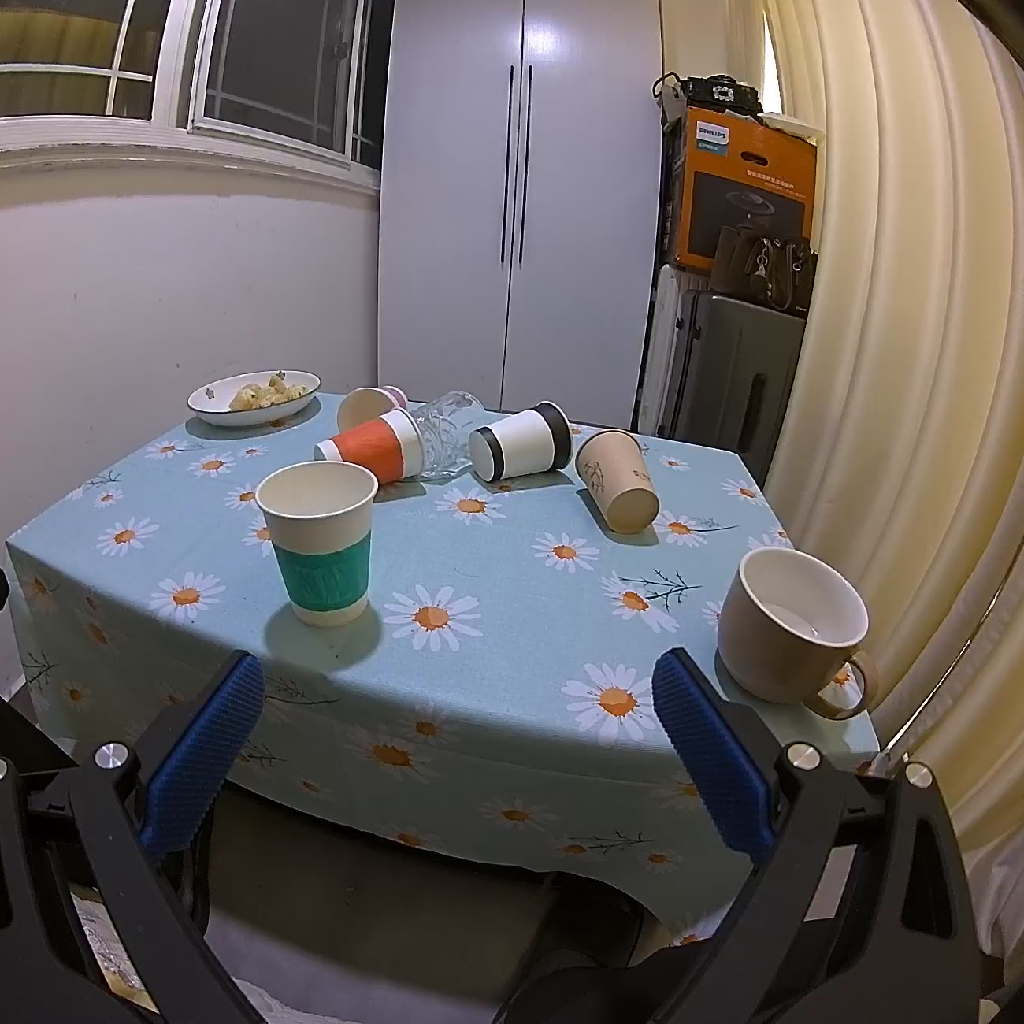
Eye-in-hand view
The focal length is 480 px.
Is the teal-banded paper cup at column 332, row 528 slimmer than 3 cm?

No.

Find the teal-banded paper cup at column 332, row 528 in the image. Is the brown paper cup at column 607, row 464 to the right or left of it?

Right.

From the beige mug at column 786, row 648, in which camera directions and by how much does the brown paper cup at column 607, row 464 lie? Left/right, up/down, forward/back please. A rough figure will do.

5 cm to the left / 12 cm up / 20 cm forward.

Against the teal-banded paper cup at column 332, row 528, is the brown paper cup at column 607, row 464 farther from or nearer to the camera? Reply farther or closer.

Farther.

